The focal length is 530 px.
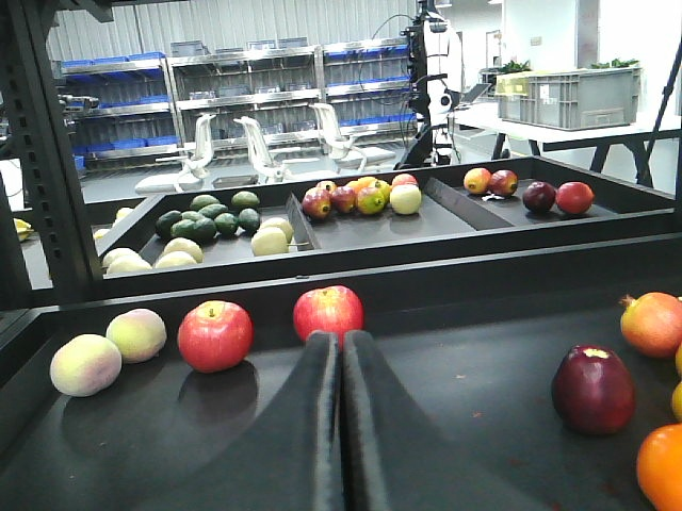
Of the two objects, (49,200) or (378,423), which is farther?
(49,200)

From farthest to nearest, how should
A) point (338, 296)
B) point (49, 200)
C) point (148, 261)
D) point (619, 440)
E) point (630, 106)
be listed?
point (630, 106) > point (148, 261) > point (49, 200) > point (338, 296) > point (619, 440)

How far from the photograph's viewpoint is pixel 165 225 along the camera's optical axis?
1.347m

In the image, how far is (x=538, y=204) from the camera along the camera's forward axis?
1278mm

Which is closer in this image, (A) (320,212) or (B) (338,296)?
(B) (338,296)

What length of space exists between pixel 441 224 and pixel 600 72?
3.961 ft

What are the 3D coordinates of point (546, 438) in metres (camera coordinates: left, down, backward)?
(-0.210, 0.200, -0.536)

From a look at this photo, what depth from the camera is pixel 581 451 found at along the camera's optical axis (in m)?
0.511

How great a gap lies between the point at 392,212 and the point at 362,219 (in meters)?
0.099

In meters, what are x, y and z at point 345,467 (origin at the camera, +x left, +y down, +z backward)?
(-0.002, 0.047, -0.109)

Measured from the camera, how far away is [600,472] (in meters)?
0.485

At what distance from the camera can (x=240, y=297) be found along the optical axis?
0.822m

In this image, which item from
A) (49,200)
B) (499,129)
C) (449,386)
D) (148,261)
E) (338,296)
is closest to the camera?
(449,386)

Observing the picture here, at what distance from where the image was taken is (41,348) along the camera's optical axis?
2.554ft

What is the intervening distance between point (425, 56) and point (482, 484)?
245.3 cm

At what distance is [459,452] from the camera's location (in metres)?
0.072

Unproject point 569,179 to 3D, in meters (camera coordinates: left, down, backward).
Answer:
(-0.626, -0.165, -1.433)

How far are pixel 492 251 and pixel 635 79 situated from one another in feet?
5.241

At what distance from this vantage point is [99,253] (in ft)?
3.568

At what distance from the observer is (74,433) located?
2.037 ft

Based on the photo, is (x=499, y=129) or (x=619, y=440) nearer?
(x=619, y=440)

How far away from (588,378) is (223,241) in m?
0.978

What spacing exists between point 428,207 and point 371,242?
335mm
